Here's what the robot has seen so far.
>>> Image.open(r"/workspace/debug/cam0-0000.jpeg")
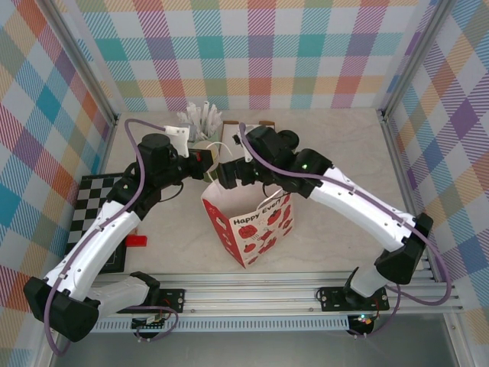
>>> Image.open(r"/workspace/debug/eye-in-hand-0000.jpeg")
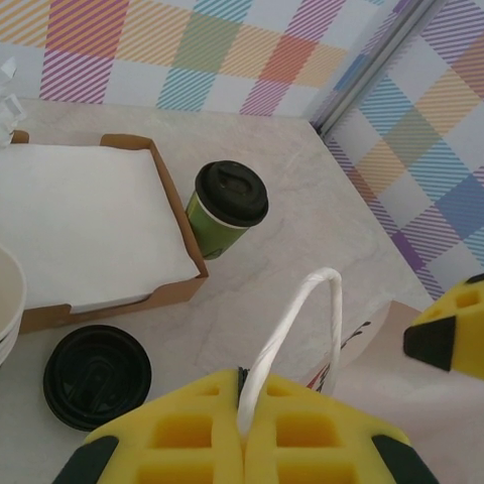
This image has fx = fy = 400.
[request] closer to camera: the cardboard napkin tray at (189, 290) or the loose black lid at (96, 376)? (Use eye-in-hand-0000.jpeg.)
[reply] the loose black lid
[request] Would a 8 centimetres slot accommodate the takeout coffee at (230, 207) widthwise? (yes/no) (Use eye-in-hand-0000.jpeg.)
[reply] no
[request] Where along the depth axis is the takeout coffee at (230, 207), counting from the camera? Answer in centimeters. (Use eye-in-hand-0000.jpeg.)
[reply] around 42 centimetres
